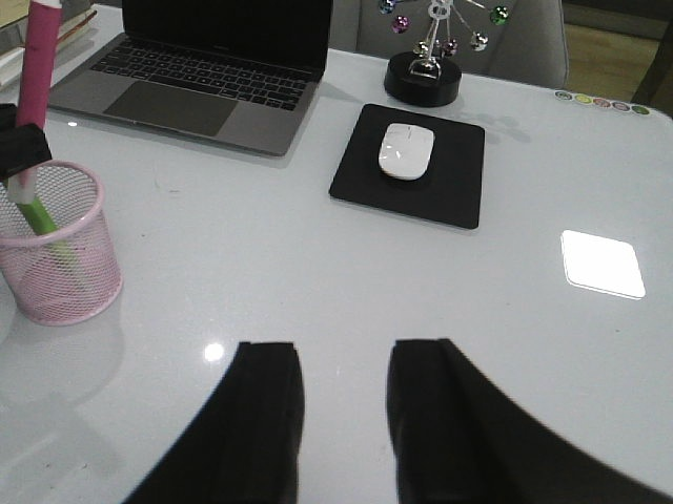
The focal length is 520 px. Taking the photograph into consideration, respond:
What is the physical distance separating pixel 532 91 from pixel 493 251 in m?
0.365

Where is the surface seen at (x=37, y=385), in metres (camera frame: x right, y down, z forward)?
(-0.214, 0.106, 0.378)

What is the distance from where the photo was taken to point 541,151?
664 mm

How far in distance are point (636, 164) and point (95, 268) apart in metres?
0.637

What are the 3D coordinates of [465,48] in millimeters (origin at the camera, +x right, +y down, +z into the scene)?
(229, -333, 906)

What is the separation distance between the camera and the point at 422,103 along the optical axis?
71.1 centimetres

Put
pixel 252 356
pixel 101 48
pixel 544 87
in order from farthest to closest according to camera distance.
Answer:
pixel 544 87 > pixel 101 48 > pixel 252 356

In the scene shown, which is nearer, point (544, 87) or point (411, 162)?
point (411, 162)

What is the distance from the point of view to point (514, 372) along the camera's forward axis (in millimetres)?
426

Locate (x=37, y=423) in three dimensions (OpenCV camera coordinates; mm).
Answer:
(-204, 127, 360)

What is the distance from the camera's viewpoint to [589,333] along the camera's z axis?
1.517 feet

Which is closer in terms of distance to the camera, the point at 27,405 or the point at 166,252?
the point at 27,405

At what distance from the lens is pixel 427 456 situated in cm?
8.0

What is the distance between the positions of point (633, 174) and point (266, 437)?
692 mm

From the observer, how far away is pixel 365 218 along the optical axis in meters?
0.541

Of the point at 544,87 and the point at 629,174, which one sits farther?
the point at 544,87

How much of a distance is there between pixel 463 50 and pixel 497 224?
1.556 feet

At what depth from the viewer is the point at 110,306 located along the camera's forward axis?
433 millimetres

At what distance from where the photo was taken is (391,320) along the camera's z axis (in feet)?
1.477

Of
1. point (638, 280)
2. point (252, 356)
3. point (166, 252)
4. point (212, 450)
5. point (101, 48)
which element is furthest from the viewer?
point (101, 48)

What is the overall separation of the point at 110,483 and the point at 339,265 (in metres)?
0.253

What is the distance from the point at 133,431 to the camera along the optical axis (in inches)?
14.26
